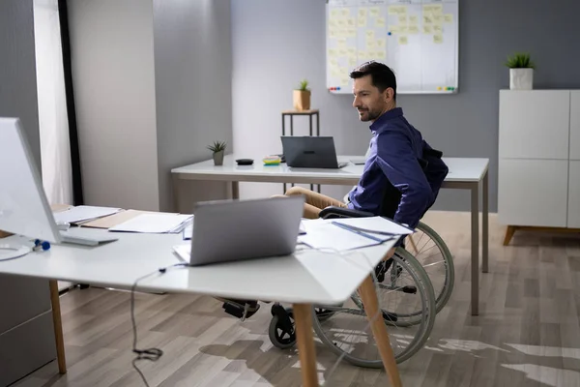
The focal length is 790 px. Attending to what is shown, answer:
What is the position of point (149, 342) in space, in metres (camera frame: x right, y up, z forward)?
(-0.67, -0.71, 3.76)

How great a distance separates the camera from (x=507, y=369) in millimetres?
3365

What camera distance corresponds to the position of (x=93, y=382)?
329 centimetres

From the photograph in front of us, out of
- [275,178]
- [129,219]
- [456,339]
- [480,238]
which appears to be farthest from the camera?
[480,238]

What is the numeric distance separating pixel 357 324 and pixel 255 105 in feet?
11.1

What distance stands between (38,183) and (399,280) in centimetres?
203

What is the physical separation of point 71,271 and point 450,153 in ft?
15.4

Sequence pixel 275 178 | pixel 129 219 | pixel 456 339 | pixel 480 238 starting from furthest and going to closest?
1. pixel 480 238
2. pixel 275 178
3. pixel 456 339
4. pixel 129 219

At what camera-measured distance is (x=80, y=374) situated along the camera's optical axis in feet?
11.1

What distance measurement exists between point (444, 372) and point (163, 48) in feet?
8.28

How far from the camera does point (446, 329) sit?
3.88m

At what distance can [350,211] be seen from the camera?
339 cm

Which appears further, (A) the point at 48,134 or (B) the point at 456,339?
(A) the point at 48,134

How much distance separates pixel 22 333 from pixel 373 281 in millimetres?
1536

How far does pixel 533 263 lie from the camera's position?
202 inches

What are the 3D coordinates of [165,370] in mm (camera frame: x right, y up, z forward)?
(-536, -762, 3402)

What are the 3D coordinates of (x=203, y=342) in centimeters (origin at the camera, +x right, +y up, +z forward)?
(-41, -71, 374)

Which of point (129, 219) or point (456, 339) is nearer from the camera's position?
point (129, 219)

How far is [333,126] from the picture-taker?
682 centimetres

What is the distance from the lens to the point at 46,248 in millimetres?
2602

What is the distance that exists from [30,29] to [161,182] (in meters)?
1.52

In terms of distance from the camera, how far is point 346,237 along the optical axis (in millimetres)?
2666
